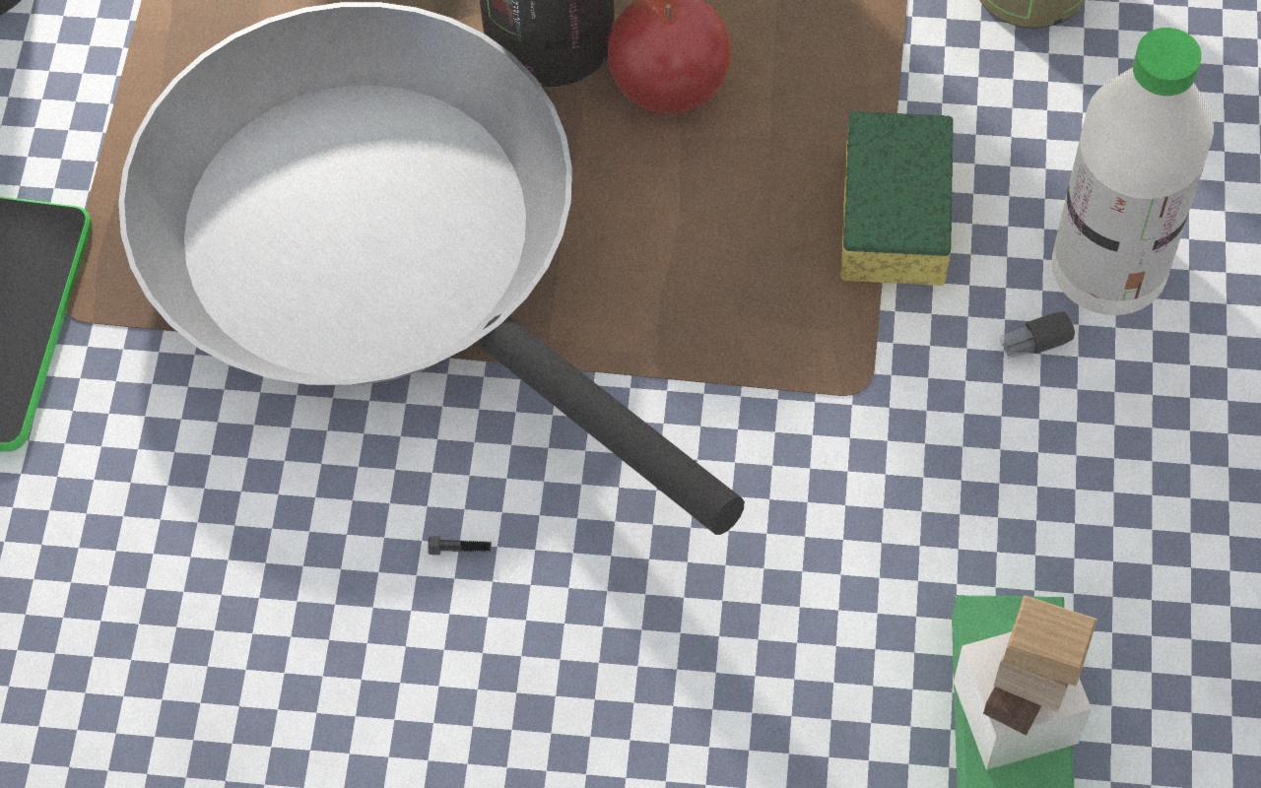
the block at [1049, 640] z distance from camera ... 108 centimetres
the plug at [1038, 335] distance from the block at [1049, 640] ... 26 centimetres
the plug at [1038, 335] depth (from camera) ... 129 centimetres
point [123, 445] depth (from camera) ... 129 centimetres
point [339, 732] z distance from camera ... 122 centimetres
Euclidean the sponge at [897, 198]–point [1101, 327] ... 13 centimetres
